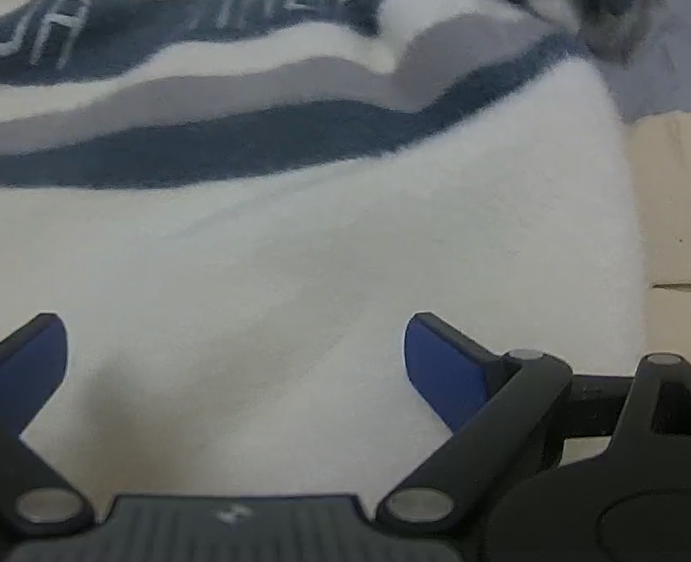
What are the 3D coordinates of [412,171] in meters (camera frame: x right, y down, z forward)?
(0.024, -0.038, 0.222)

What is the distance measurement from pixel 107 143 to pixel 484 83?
16.4 cm

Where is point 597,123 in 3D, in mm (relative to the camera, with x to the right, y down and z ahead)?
(98, -56, 225)

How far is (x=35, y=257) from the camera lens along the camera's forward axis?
22.9cm

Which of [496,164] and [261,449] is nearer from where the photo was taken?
[261,449]

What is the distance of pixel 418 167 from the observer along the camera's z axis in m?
0.223

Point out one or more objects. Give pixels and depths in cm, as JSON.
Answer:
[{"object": "cream sweater", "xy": [176, 242], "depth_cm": 22.6}]

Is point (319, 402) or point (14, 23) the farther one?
point (14, 23)

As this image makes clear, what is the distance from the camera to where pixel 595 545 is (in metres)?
0.056

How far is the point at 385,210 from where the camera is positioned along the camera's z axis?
21.7cm

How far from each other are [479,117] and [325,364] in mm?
112

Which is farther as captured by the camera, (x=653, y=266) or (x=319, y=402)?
(x=653, y=266)

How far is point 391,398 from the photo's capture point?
190 mm

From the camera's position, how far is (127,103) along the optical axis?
27.0cm

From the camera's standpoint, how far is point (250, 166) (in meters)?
0.244

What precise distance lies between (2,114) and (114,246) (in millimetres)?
121

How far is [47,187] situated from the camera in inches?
9.80

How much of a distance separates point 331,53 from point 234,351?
0.503 ft
